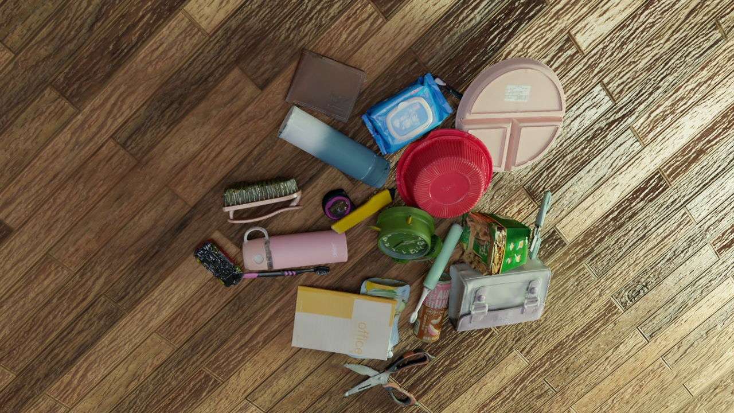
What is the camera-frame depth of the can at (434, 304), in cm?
112.2
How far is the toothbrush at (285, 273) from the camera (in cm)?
106.3
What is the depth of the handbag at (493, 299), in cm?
112.1
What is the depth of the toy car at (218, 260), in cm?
102.5
